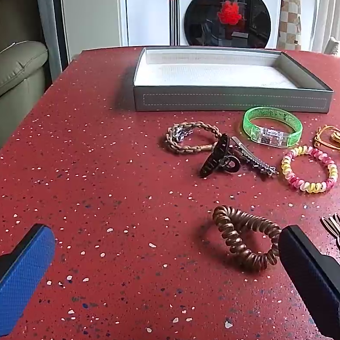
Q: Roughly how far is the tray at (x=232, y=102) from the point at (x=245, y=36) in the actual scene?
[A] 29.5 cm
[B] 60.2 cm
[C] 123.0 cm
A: [C]
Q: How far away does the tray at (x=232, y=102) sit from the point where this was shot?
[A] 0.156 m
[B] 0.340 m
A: [B]
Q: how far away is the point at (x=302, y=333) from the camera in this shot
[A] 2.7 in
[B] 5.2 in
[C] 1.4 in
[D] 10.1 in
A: [B]
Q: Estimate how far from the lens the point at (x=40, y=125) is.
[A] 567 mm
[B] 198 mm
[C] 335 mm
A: [C]
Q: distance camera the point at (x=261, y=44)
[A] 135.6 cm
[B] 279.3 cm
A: [A]
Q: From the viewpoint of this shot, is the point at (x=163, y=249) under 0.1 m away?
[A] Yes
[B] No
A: [B]
